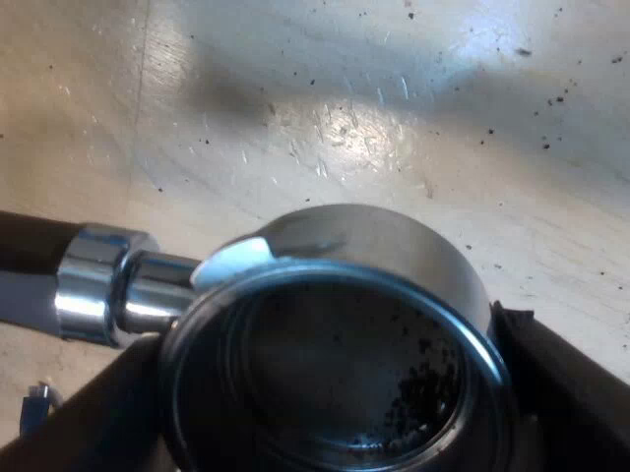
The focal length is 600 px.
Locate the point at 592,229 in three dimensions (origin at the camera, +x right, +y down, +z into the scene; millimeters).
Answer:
(95, -6, 215)

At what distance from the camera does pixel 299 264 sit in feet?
0.307

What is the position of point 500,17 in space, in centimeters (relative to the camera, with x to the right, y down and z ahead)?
(5.8, -7.6, 20.1)

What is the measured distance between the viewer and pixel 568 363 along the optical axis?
8.9cm

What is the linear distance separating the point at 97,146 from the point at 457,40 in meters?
0.165

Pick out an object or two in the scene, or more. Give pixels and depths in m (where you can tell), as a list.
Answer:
- chrome collar [94, 285]
- usb connector [34, 401]: 0.359 m

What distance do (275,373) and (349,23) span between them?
141 mm

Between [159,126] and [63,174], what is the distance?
2.46 inches

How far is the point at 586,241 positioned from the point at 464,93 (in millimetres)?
69

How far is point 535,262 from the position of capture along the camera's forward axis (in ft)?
0.742

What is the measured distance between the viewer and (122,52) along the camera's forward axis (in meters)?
0.255

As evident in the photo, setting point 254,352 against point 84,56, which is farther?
point 84,56

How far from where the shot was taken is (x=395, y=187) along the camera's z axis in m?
0.234

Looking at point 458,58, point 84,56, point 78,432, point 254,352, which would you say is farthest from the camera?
point 84,56

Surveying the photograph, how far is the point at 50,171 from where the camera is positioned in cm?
29.1

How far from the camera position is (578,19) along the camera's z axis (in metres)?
0.193

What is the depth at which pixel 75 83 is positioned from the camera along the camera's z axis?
10.55 inches

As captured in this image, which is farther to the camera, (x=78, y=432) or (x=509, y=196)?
(x=509, y=196)
